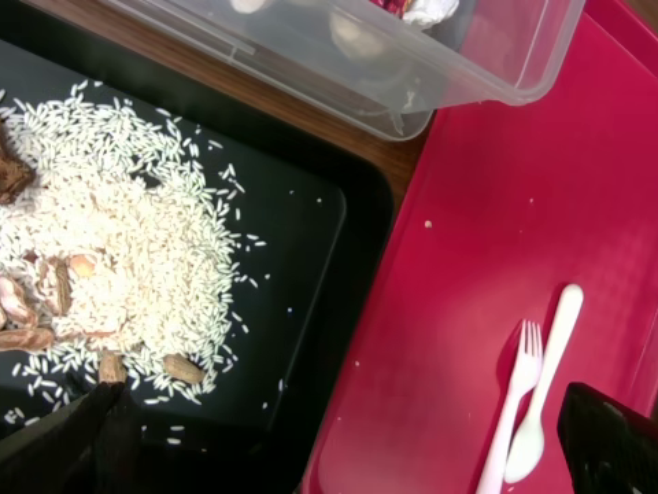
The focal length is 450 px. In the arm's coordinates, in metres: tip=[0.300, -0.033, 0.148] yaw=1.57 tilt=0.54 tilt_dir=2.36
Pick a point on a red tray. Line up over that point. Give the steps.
Red tray: at (570, 185)
Spot straight below the gripper: (235, 288)
Gap right in the image ≈ 0.248 m
Gap up in the image ≈ 0.063 m
Image right, in the arm's axes = (cos(yaw), sin(yaw)) = (cos(1.57), sin(1.57)) = (0.001, 1.000)
Image up, in the arm's axes = (-sin(yaw), cos(yaw)) = (-1.000, 0.001)
Move = gap right × image right + gap up × image up = 0.248 × (0.001, 1.000) + 0.063 × (-1.000, 0.001) = (-0.063, 0.248) m
New position = tip + move = (0.300, -0.033) + (-0.063, 0.248) = (0.237, 0.215) m
Length of the move = √((-0.063)² + 0.248²) = 0.256 m
Lined up before the move (within 0.02 m)? 0.256 ≥ 0.02, so no
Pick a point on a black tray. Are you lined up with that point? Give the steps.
Black tray: at (317, 201)
Spot straight below the gripper: (235, 288)
Gap right in the image ≈ 0.047 m
Gap up in the image ≈ 0.047 m
Image right, in the arm's axes = (cos(yaw), sin(yaw)) = (cos(1.57), sin(1.57)) = (0.001, 1.000)
Image up, in the arm's axes = (-sin(yaw), cos(yaw)) = (-1.000, 0.001)
Move = gap right × image right + gap up × image up = 0.047 × (0.001, 1.000) + 0.047 × (-1.000, 0.001) = (-0.047, 0.047) m
New position = tip + move = (0.300, -0.033) + (-0.047, 0.047) = (0.253, 0.014) m
Length of the move = √((-0.047)² + 0.047²) = 0.066 m
Lined up (within 0.02 m)? 0.066 ≥ 0.02, so no
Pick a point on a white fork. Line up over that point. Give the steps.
White fork: at (528, 365)
Spot straight below the gripper: (235, 288)
Gap right in the image ≈ 0.211 m
Gap up in the image ≈ -0.070 m
Image right, in the arm's axes = (cos(yaw), sin(yaw)) = (cos(1.57), sin(1.57)) = (0.001, 1.000)
Image up, in the arm's axes = (-sin(yaw), cos(yaw)) = (-1.000, 0.001)
Move = gap right × image right + gap up × image up = 0.211 × (0.001, 1.000) + (-0.070) × (-1.000, 0.001) = (0.070, 0.211) m
New position = tip + move = (0.300, -0.033) + (0.070, 0.211) = (0.370, 0.178) m
Length of the move = √(0.070² + 0.211²) = 0.222 m
Lined up before the move (within 0.02 m)? 0.222 ≥ 0.02, so no
